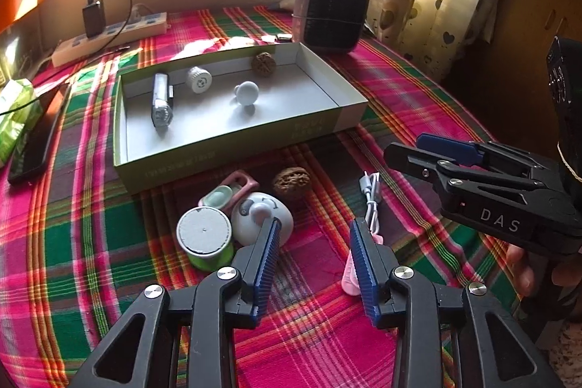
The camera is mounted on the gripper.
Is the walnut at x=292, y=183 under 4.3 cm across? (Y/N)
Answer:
Y
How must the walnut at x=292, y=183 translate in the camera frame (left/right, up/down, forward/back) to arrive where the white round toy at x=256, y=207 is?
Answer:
2.1 cm left, then 1.4 cm down, then 2.4 cm back
